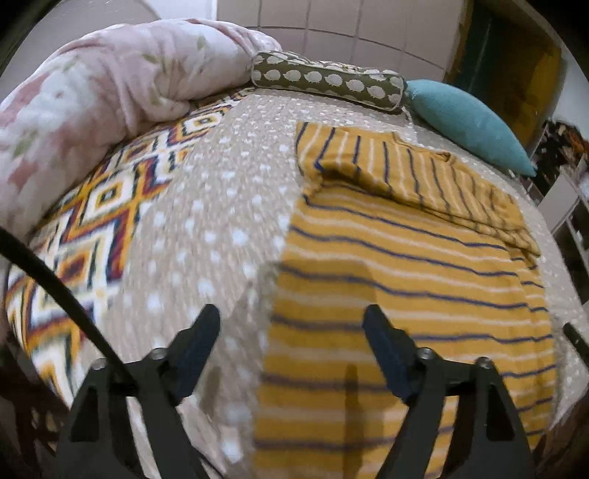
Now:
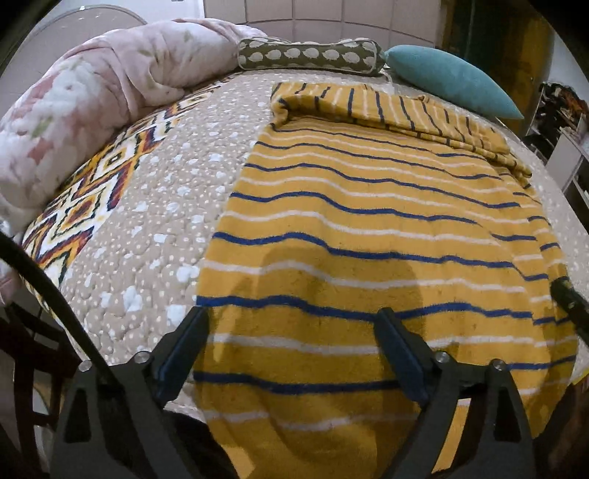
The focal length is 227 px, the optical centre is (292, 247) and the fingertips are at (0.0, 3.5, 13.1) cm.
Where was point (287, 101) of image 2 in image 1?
[325, 168]
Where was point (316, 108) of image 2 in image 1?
[355, 178]
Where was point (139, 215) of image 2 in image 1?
[156, 322]
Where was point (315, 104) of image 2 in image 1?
[355, 175]
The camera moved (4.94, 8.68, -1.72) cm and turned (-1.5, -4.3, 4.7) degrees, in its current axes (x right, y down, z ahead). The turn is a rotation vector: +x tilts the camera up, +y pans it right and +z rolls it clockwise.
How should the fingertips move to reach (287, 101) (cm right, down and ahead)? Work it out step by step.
In image 1: (325, 168)
Lens distortion: too large to triangulate
Depth by eye ~ 25.5 cm
Right of the camera ~ -0.6 cm
Down from the camera ~ -19.2 cm
From the fingertips = (right, down, depth) - fingertips = (-0.6, -19.2, 25.5) - (0.0, 3.5, 13.1) = (-0.6, -22.7, 12.4) cm
Between the fingers? no
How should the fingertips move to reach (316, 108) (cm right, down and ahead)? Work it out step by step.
In image 1: (355, 178)
Lens distortion: too large to triangulate
Depth by eye ~ 25.7 cm
Right of the camera ~ 3.1 cm
Down from the camera ~ -18.2 cm
From the fingertips = (right, down, depth) - fingertips = (3.1, -18.2, 25.7) - (0.0, 3.5, 13.1) = (3.1, -21.7, 12.6) cm
Between the fingers? no
